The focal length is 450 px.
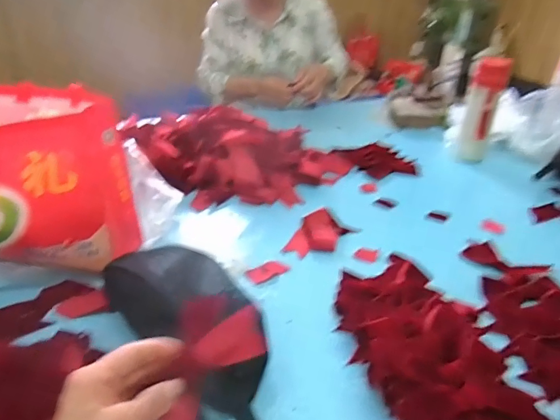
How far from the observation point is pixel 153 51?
2.410m

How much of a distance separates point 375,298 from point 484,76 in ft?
2.185

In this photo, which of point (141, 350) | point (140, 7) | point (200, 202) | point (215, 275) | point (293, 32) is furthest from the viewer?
point (140, 7)

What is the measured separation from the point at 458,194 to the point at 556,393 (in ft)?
1.501

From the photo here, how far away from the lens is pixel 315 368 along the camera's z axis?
58.0 centimetres

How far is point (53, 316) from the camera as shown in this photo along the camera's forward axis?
625 mm

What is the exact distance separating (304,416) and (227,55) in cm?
116.2

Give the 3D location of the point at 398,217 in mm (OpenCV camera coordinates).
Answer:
(219, 12, 883)

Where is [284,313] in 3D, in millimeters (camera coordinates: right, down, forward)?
(4, 143, 649)

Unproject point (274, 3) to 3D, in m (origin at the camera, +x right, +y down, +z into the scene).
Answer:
(-0.016, -0.636, 1.348)

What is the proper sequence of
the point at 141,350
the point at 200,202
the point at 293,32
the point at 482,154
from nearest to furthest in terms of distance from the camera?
the point at 141,350, the point at 200,202, the point at 482,154, the point at 293,32

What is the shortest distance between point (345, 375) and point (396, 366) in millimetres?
95

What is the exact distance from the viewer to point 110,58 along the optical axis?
7.944 ft

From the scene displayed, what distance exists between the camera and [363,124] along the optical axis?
4.227ft

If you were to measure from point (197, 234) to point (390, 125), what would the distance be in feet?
2.313

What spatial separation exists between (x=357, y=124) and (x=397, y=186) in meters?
0.368

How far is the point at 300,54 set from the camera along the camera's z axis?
1.476 m

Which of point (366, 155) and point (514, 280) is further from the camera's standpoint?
point (366, 155)

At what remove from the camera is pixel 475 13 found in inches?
43.92

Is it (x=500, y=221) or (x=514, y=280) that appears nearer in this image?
(x=514, y=280)

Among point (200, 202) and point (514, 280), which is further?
point (200, 202)

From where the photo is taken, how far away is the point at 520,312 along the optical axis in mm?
674

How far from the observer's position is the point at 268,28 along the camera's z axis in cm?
140.4
